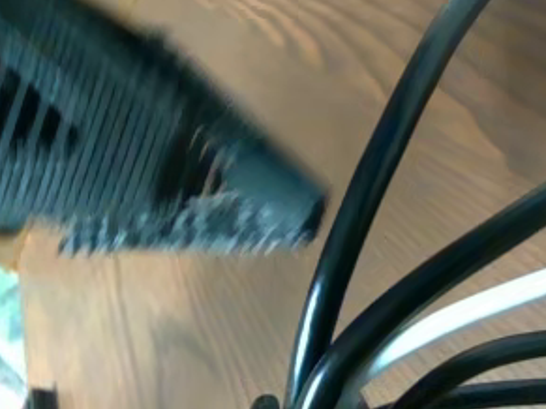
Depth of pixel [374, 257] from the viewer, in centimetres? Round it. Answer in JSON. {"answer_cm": 28}
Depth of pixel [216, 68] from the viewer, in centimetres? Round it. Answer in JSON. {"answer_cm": 51}
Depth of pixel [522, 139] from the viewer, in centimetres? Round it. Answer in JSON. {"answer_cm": 23}
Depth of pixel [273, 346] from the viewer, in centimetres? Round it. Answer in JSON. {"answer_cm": 32}
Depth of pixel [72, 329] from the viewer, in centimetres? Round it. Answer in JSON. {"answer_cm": 60}
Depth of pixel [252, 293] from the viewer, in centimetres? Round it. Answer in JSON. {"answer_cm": 36}
